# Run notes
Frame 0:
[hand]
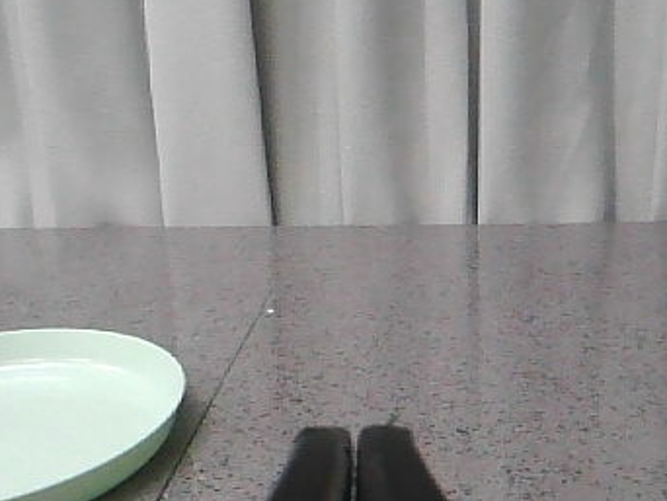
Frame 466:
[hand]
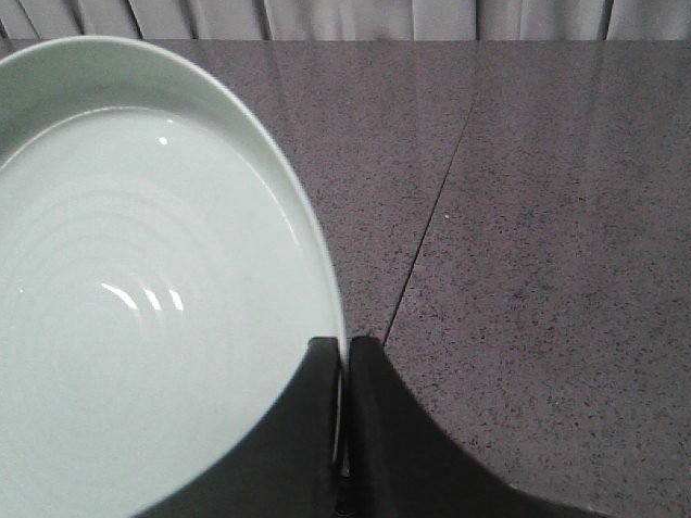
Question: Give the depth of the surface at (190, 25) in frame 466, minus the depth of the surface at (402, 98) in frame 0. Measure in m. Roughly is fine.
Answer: 0.15 m

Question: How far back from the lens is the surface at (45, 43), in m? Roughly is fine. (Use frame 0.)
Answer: 0.78 m

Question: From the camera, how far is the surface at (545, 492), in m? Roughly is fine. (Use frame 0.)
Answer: 0.39 m

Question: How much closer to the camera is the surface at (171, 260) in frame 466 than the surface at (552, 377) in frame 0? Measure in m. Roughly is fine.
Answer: 0.33 m

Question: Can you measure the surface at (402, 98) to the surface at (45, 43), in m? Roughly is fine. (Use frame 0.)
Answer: 0.29 m

